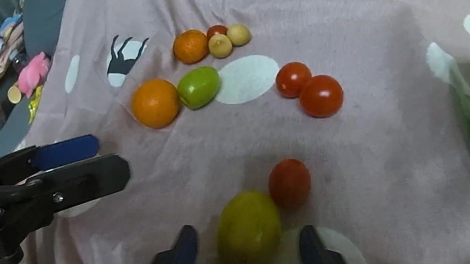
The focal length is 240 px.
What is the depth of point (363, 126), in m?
0.152
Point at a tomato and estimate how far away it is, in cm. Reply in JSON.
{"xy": [322, 93], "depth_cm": 15.4}
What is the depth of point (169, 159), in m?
0.195
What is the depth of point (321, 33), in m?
0.213
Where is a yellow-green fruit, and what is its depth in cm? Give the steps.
Location: (249, 227)
Endpoints: (217, 232), (281, 232)
Apparent size = 281 - 217 = 64 px
Physical size: about 3.2 cm
Depth = focal length * physical size / apparent size = 240 * 3.2 / 64 = 12.0 cm
